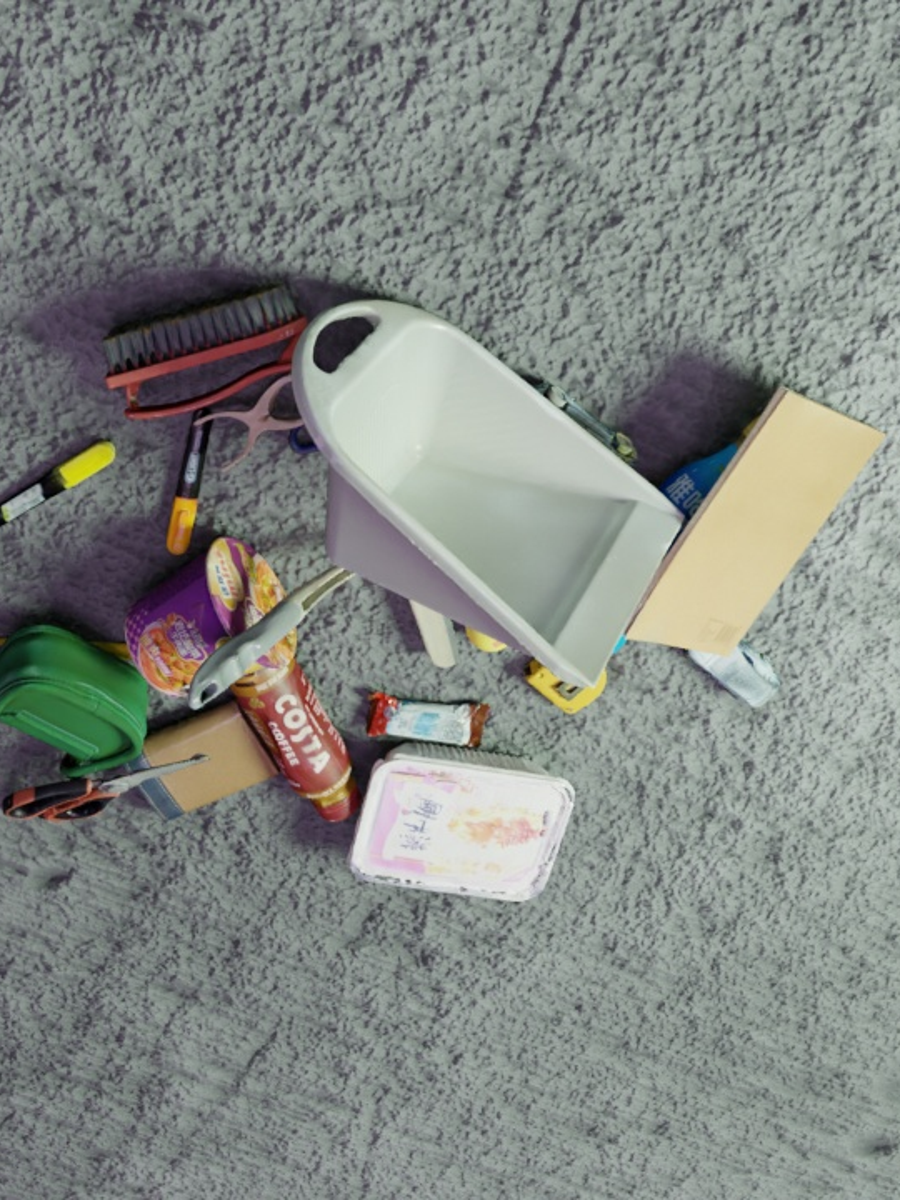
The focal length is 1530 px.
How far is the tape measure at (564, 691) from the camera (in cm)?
125.3
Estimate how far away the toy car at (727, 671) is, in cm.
124.6
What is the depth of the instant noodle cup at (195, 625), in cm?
118.3
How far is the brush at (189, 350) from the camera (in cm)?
108.2
